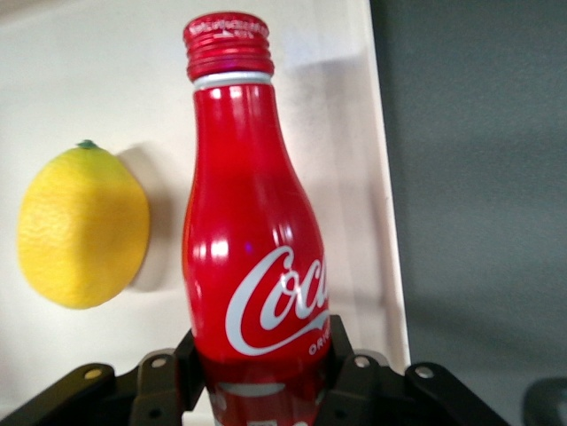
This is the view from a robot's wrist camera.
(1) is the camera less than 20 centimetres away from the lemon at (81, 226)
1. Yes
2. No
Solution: 1
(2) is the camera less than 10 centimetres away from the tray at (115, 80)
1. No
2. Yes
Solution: 1
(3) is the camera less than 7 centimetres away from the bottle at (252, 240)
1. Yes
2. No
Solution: 2
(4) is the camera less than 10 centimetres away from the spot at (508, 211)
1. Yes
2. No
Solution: 2
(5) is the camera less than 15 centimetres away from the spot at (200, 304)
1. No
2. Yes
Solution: 2
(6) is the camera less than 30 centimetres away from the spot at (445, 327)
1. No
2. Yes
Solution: 2
